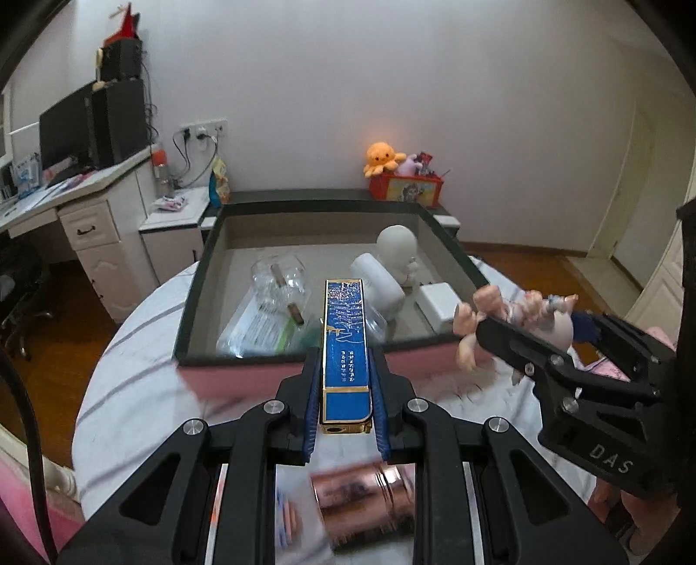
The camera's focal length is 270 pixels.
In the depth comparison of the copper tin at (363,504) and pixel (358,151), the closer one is the copper tin at (363,504).
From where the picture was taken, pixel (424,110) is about 110.3 cm away.
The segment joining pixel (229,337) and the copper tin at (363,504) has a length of 15.2 cm.
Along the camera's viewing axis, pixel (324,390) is 9.7 cm out.
